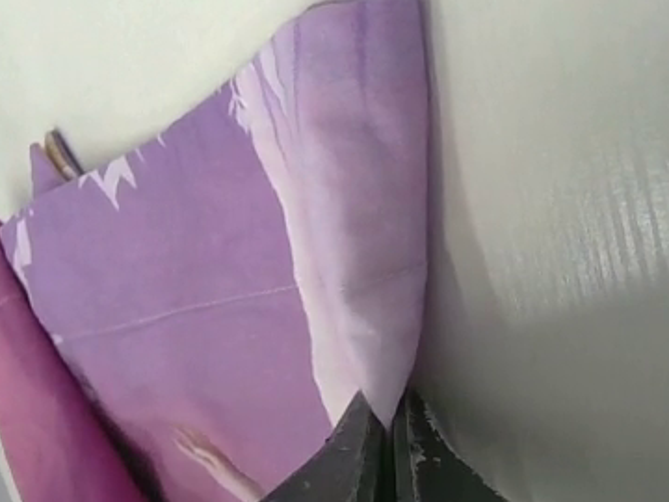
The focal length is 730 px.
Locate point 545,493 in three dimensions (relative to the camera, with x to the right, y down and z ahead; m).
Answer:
(0.036, 0.041, 0.118)

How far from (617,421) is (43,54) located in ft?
0.69

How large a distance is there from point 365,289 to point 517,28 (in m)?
0.05

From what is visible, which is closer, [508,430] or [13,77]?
[508,430]

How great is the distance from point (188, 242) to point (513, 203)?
107mm

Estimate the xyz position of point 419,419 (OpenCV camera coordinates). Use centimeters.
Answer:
(1.4, 2.8, 12.0)

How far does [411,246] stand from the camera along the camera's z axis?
125 millimetres

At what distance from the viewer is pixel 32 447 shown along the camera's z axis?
0.918 feet

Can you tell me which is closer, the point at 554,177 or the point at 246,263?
the point at 554,177

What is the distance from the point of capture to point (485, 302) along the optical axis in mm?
117

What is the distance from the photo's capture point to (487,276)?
0.378 ft

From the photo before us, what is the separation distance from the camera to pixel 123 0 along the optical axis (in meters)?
0.19

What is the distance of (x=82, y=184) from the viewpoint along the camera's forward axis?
0.23 metres

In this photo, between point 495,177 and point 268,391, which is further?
point 268,391

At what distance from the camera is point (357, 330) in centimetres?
12.8

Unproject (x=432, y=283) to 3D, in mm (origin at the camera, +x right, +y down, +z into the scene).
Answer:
(17, 6, 127)

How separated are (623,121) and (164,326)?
160 mm

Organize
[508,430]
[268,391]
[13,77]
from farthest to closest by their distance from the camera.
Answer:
[13,77] → [268,391] → [508,430]

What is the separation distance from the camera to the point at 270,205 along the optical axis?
15.8cm

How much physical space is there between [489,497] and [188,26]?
0.405ft

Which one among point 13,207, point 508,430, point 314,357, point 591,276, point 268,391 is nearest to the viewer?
point 591,276

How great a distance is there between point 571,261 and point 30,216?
21.9 cm

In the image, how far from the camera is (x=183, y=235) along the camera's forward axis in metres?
0.19
